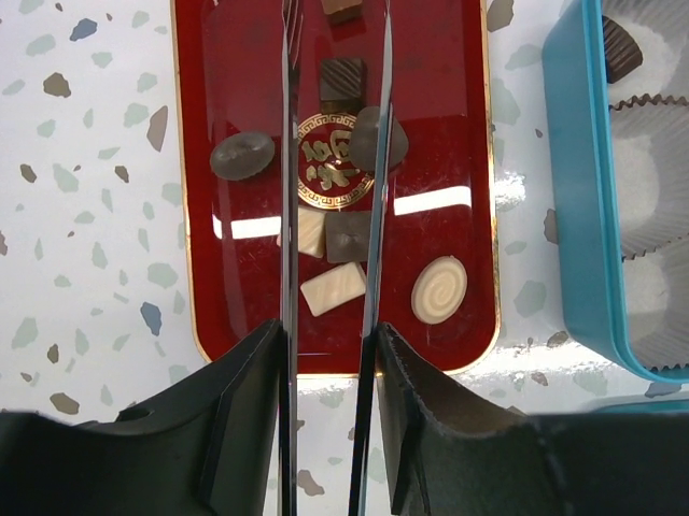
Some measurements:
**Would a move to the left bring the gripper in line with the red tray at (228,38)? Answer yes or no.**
Yes

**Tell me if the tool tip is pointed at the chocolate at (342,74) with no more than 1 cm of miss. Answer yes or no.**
No

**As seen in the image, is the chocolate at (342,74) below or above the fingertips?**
Above

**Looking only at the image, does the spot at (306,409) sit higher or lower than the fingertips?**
Lower

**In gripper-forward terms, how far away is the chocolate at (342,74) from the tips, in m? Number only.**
0.140

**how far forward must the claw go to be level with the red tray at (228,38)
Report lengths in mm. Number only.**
182

